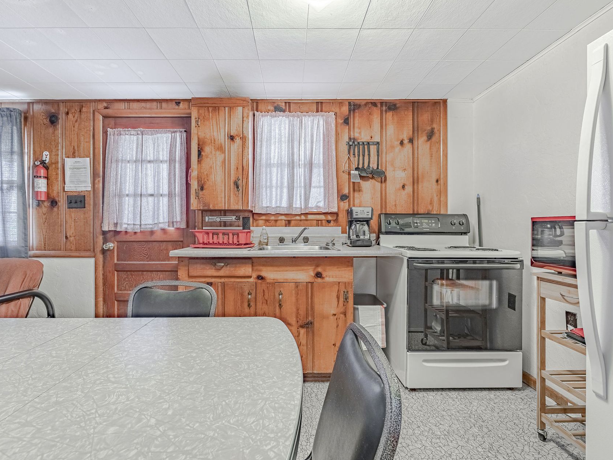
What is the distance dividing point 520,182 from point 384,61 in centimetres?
132

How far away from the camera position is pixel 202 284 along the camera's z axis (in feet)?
4.87

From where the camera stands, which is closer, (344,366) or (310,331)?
(344,366)

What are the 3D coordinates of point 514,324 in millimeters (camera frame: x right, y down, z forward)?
(1400, 637, 2158)

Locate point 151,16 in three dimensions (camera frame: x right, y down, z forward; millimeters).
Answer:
(-862, -1189, 1797)

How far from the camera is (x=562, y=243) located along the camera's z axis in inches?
59.9

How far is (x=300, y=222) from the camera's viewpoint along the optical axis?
299cm

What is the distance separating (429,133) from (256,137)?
1604 millimetres

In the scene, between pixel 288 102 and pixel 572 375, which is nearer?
pixel 572 375

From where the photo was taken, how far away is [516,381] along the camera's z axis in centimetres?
216

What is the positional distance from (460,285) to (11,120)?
4.02 meters

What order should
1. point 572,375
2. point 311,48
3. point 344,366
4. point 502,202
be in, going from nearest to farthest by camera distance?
1. point 344,366
2. point 572,375
3. point 311,48
4. point 502,202

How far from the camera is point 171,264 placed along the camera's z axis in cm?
299

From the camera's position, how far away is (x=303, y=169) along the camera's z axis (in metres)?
2.94

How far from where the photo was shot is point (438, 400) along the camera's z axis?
2.05 m

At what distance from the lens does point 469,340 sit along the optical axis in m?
2.16

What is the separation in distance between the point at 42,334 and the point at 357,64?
2347mm

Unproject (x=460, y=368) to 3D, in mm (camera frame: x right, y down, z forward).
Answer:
(1035, 933, 2156)

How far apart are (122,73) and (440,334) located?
3010 mm

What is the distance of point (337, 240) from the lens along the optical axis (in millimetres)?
2938

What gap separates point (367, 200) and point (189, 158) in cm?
172

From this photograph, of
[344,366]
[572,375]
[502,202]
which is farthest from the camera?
[502,202]
